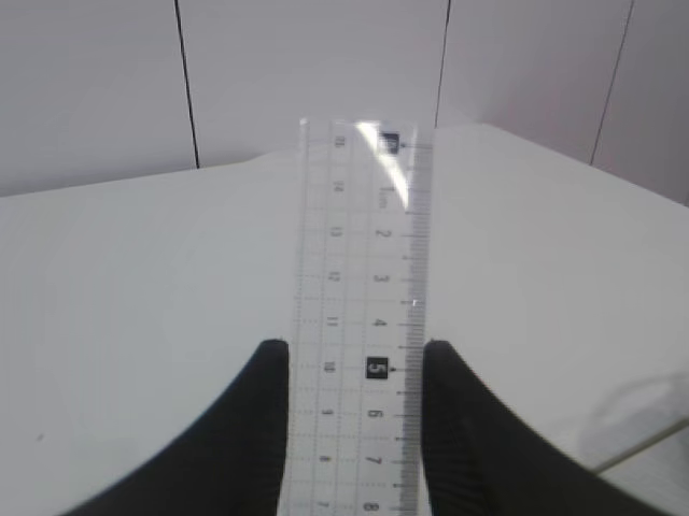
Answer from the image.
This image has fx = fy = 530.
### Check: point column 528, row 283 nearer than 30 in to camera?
Yes

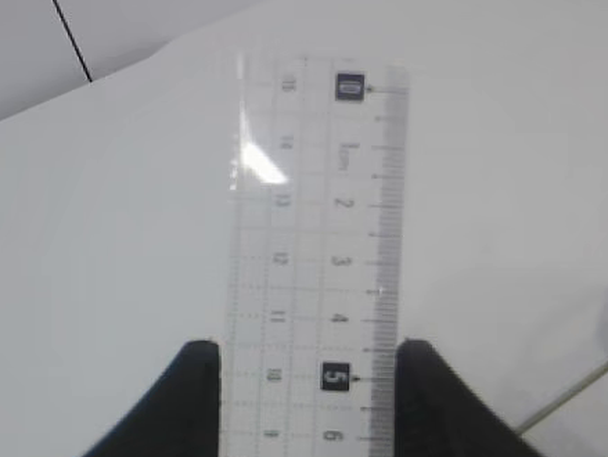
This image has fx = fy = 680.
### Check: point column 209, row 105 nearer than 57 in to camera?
Yes

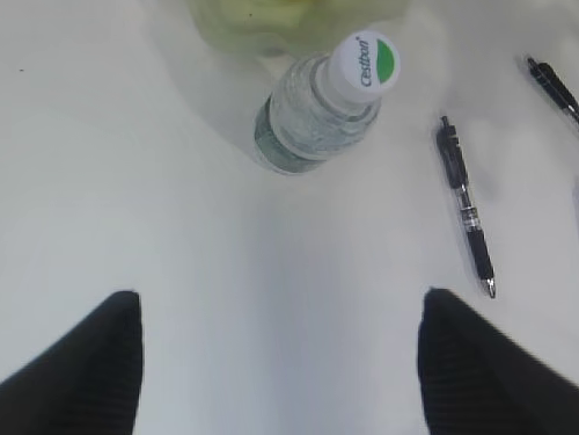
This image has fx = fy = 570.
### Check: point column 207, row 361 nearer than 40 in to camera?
Yes

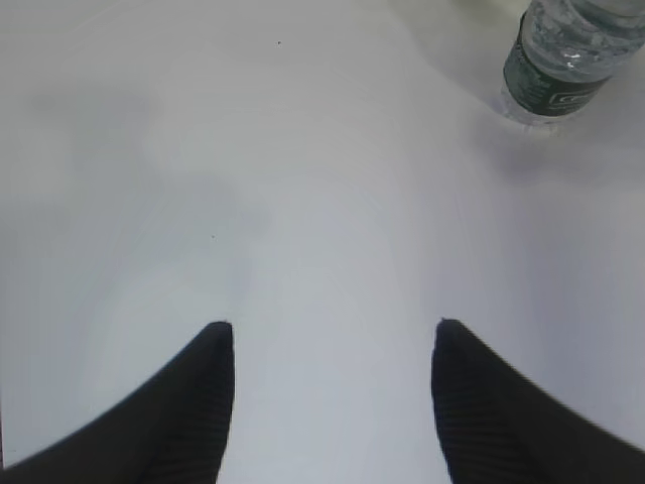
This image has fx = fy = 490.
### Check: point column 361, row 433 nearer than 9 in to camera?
No

